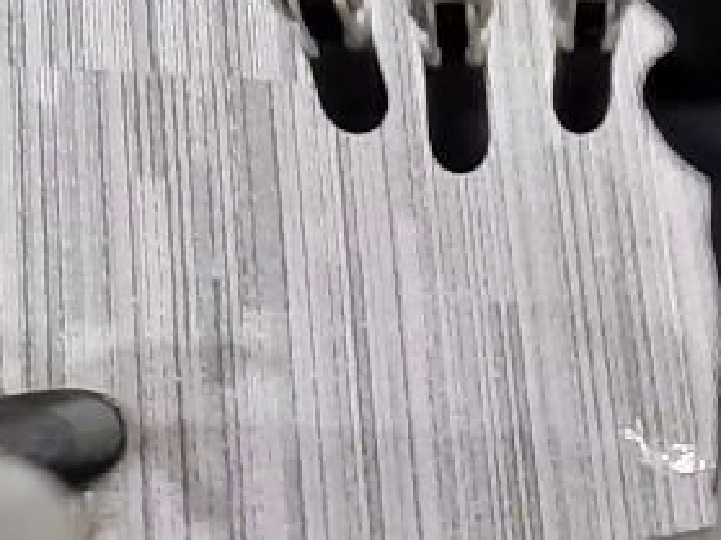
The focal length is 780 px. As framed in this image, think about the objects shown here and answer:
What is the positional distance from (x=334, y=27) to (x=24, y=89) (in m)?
0.515

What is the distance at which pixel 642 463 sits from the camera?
61.7 cm

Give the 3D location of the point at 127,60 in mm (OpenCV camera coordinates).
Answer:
(-162, -151, 625)

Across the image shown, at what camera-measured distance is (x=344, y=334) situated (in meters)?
0.603

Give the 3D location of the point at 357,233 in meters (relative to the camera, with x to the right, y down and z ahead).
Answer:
(0.001, -0.028, 0.621)

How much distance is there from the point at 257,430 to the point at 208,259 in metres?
0.128

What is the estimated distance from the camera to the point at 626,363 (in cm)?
63.4

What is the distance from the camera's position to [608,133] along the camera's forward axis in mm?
677

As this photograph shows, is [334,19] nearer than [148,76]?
Yes

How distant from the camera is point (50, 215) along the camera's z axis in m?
0.596

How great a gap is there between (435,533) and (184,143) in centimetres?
34.4

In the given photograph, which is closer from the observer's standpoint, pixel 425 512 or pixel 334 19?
pixel 334 19

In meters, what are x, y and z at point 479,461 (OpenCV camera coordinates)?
(0.093, 0.149, 0.599)

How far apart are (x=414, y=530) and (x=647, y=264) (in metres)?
0.301

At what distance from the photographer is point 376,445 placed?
59.1 cm

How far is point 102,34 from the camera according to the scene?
0.627 m

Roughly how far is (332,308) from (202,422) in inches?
4.71

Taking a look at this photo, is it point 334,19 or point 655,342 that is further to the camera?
point 655,342

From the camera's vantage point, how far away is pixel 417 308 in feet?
2.020

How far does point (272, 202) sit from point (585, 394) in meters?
0.291

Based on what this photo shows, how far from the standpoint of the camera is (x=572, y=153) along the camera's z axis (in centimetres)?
66.5
